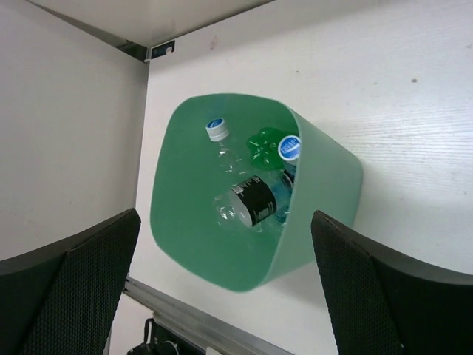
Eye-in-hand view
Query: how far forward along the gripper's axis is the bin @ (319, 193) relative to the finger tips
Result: 4.2 inches.
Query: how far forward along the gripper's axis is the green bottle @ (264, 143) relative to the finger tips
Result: 8.3 inches.
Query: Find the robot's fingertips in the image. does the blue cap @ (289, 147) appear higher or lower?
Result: Higher.
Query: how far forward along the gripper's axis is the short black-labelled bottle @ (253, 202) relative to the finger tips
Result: 5.5 inches.
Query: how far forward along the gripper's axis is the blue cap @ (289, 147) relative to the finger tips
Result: 6.1 inches.
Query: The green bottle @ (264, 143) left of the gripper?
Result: no
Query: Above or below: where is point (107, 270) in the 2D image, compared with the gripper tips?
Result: Below.
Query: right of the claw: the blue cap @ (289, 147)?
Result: yes
